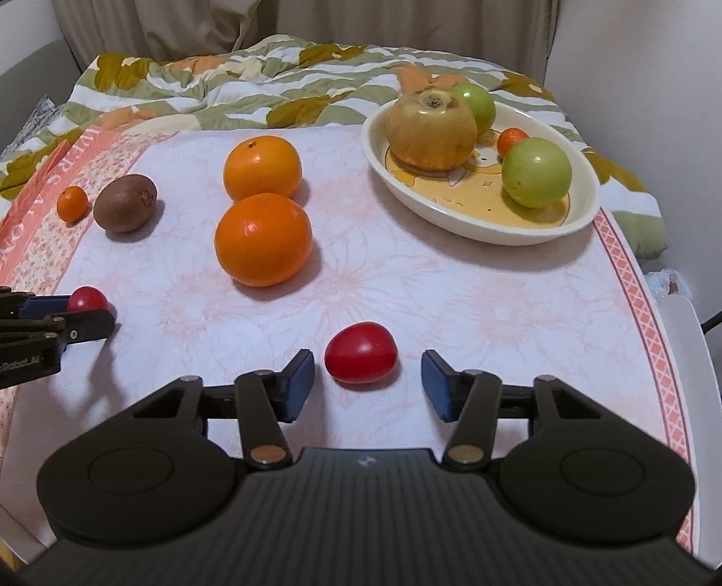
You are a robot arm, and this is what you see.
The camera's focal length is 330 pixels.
1. What's the distance from my viewpoint to point column 439, row 29 in centimeters? A rough figure will do.
107
2. From this vantage point, how far off is point column 549, row 44 in centimeters? A rough figure will do.
92
3. What distance separates point column 286, row 103 from the camera in centimeters? A rough figure will do.
70
4. camera to point column 569, row 319 distance pls
In centimeters, please. A rough figure will do.
19
5. Point column 196, row 192 is how far from the camera in centimeters? A rough figure will do.
25
6. What's the depth to point column 286, row 414 in centimeters? A rough figure will do.
10
